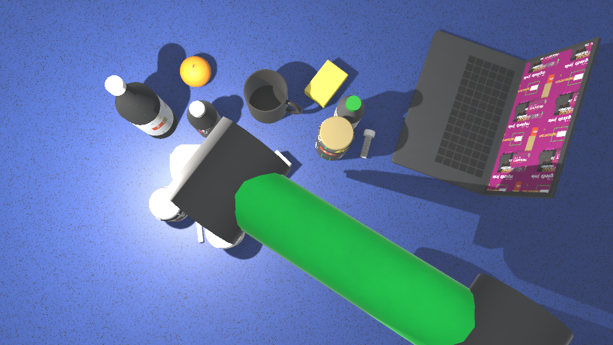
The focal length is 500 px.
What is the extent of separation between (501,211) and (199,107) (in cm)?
70.4

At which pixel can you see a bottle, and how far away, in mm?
(202, 117), 996 mm

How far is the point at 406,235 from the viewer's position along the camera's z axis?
112.4 cm

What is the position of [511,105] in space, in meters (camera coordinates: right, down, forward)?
(0.470, -0.153, 1.151)

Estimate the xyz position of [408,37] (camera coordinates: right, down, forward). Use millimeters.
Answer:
(238, -317, 1176)

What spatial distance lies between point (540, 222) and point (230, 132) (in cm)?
91.1

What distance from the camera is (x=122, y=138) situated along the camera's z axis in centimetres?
112.9

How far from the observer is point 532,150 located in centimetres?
102.8

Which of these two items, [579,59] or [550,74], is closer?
[579,59]

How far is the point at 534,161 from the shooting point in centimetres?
100.9

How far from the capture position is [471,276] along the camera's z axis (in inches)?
44.03

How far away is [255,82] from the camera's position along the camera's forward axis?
1.10m

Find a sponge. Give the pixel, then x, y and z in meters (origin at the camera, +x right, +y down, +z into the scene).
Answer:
(325, 83), at (0.044, -0.198, 1.119)

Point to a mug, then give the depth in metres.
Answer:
(268, 96), 1.146 metres

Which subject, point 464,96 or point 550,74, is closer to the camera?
point 550,74

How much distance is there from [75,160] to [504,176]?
94.4 centimetres

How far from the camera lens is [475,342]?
394 mm

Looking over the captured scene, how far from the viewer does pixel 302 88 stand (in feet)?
3.79

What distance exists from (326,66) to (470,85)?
1.100ft

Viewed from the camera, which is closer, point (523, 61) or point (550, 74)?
point (550, 74)

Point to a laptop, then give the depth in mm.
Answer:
[494,116], 1148 mm
